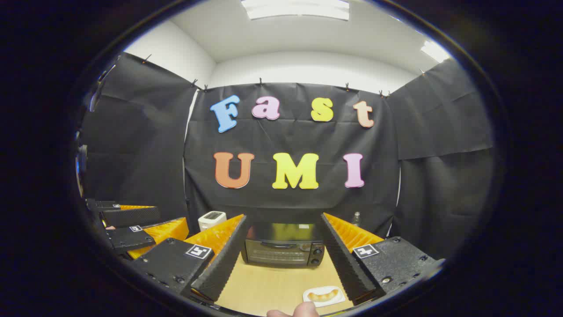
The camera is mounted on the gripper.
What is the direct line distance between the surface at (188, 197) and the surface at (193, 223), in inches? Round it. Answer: approx. 11 inches
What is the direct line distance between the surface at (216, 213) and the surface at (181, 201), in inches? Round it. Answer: approx. 14 inches
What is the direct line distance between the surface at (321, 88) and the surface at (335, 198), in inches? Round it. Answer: approx. 42 inches
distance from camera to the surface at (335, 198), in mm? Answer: approx. 1006 millimeters
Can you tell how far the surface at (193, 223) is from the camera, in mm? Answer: approx. 909 millimeters
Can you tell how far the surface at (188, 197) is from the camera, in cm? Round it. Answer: approx. 91 centimeters
